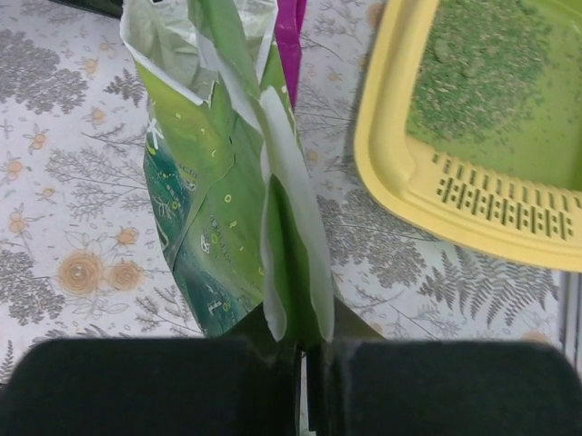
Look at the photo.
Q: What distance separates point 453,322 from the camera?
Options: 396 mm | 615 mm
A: 396 mm
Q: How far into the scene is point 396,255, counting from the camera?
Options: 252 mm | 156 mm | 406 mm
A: 406 mm
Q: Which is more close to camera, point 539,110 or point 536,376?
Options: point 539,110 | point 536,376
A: point 536,376
